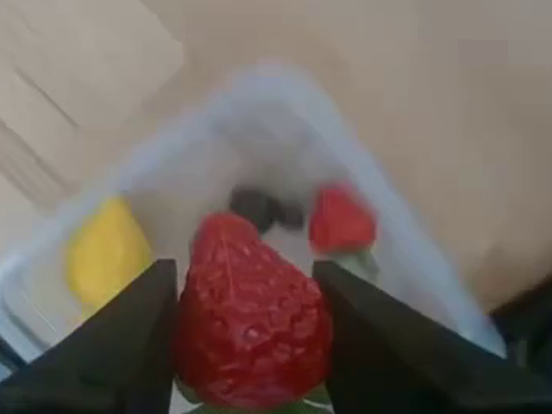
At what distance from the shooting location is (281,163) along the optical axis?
0.257m

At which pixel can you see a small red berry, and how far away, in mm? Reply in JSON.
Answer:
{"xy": [342, 220], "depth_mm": 243}

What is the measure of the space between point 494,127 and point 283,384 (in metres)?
0.208

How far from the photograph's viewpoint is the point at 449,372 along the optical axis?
6.4 cm

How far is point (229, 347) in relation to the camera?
0.086 metres

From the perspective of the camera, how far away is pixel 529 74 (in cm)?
24.8

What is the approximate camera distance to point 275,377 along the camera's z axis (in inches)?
3.44

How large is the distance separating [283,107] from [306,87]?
0.014 m

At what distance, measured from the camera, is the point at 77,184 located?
25.8 centimetres

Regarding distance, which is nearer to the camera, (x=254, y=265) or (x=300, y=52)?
(x=254, y=265)

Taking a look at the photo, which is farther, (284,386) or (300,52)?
(300,52)

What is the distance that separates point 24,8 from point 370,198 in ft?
0.629

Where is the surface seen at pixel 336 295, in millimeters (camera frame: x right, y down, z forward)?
(10, 16, 94)

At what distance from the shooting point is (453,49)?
0.242 metres

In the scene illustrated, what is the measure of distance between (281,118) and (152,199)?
78 millimetres

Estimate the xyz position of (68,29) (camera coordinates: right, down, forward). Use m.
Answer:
(-0.098, -0.084, 0.229)

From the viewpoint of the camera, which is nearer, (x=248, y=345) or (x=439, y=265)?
(x=248, y=345)

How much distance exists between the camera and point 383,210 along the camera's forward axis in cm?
27.0

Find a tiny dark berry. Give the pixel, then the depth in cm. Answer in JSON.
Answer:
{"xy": [256, 207], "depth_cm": 25.9}
